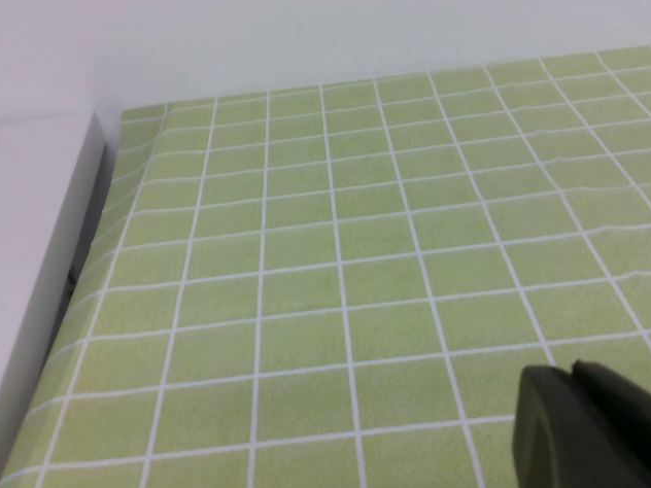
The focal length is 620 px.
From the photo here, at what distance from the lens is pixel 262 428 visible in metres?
0.366

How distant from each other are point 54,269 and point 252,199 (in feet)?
0.576

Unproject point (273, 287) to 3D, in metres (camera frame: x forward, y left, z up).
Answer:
(0.460, 0.039, -0.033)

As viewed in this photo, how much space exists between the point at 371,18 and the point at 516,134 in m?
0.206

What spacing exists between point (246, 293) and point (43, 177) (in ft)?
0.935

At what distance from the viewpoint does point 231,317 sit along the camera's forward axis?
0.441 m

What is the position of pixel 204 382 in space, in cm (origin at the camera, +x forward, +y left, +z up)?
(39.8, 7.8, -8.9)

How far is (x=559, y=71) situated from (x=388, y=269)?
0.357 m

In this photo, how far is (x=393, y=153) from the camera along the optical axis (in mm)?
588

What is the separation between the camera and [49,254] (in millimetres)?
520

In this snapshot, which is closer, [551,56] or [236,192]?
[236,192]

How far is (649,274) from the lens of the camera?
431 millimetres

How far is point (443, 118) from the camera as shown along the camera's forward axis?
2.056ft

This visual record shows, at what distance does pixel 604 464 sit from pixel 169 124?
26.35 inches

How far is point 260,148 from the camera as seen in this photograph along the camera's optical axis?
624 mm

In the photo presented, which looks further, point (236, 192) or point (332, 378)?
point (236, 192)

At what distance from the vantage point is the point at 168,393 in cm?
39.4

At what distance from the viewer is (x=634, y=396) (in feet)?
0.315

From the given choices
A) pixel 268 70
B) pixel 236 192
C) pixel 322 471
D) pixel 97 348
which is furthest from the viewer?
pixel 268 70

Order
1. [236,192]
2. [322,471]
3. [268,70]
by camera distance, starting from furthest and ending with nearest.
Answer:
[268,70], [236,192], [322,471]

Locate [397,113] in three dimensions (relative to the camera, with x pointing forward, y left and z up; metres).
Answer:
(0.647, -0.074, 0.135)

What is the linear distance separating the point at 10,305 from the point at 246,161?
0.248 meters

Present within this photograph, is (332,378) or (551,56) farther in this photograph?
(551,56)
